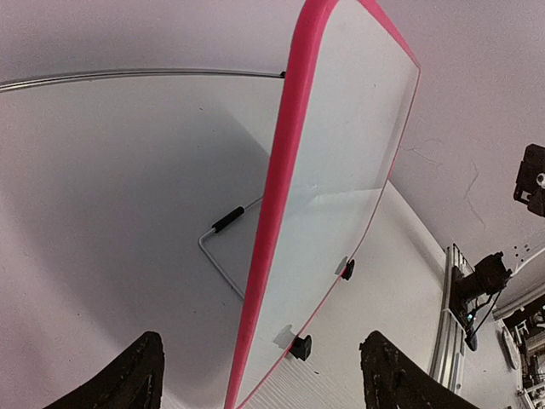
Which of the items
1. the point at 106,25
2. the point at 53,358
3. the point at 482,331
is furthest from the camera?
the point at 482,331

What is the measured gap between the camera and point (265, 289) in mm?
109

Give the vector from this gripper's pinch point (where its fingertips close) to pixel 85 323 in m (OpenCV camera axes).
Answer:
(-0.149, 0.051, 0.100)

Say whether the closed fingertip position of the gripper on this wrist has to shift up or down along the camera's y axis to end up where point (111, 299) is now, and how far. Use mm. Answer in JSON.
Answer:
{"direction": "down", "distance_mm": 36}

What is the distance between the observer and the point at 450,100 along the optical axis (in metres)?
0.643

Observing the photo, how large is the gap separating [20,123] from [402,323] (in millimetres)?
626

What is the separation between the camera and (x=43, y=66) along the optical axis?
0.315 meters

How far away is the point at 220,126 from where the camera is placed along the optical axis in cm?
46.8

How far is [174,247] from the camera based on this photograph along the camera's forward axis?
289mm

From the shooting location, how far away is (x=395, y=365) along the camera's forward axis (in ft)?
0.242

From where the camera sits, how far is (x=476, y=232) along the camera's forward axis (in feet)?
2.287

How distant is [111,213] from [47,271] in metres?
0.091

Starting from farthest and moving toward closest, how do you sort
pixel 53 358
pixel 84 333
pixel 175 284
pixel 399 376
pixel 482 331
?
1. pixel 482 331
2. pixel 175 284
3. pixel 84 333
4. pixel 53 358
5. pixel 399 376

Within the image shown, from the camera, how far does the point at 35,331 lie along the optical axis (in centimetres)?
16.3

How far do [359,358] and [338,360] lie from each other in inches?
1.61

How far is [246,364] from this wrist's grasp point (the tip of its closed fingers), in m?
0.064

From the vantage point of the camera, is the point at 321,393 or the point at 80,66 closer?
the point at 321,393

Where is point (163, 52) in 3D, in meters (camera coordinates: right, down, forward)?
(-0.189, -0.274, 0.473)

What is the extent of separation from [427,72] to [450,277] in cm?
54.9

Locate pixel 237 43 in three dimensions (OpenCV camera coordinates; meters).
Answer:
(-0.064, -0.353, 0.590)

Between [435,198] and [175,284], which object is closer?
[175,284]

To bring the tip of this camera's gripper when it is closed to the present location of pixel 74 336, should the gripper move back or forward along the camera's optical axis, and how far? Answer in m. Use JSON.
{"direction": "forward", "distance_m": 0.088}

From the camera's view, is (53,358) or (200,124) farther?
(200,124)

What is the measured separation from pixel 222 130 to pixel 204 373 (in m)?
0.360

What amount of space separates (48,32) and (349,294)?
0.575 metres

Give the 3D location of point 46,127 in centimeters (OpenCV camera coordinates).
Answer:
(-26.5, -8.7, 27.5)

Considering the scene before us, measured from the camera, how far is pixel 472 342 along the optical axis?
0.499 metres
